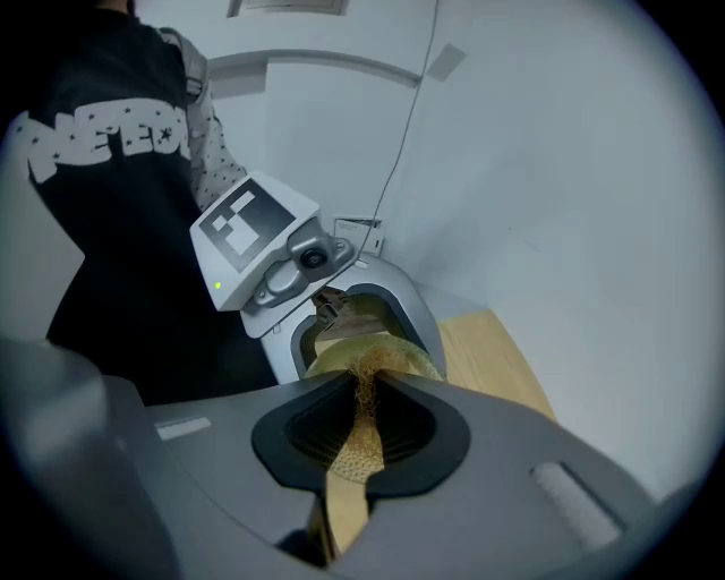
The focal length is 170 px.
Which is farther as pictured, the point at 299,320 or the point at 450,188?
the point at 450,188

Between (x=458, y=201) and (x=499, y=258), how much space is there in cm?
27.9

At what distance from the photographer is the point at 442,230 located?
0.678m

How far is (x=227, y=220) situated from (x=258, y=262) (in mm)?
39

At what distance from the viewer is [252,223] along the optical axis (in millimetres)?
91

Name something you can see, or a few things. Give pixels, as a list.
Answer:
- golden mesh scrubber (359,436)

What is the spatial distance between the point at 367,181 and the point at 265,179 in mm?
824

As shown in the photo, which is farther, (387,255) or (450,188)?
(387,255)

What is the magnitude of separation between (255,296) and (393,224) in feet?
3.257

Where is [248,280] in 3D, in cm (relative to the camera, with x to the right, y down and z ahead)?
(-6.9, -0.3, 9.0)

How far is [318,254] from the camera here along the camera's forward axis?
9.9cm

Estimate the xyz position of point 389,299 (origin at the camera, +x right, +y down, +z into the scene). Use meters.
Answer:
(0.017, 0.010, 0.119)

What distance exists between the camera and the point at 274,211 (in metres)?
0.094

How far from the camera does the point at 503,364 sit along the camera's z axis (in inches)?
14.44

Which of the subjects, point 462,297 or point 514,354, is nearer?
point 514,354

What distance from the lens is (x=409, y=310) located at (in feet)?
0.376

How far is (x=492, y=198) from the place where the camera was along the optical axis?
450 millimetres

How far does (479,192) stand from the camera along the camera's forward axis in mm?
489
